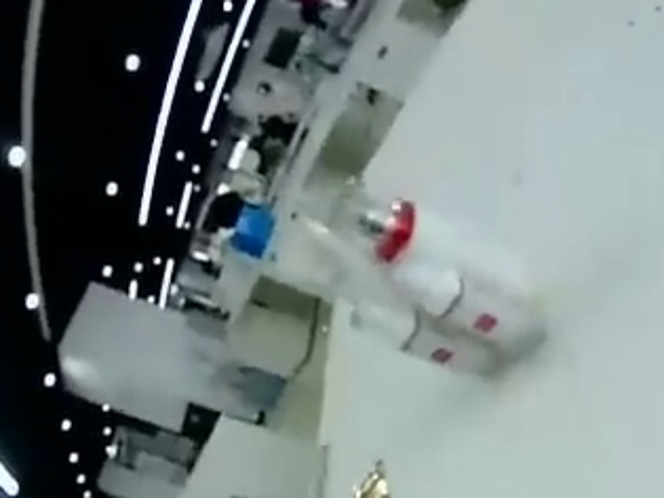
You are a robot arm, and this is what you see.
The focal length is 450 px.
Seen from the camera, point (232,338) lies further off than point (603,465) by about 356 cm.
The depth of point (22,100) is 245 cm.
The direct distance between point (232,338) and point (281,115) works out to 315 cm.
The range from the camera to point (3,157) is 259 cm.
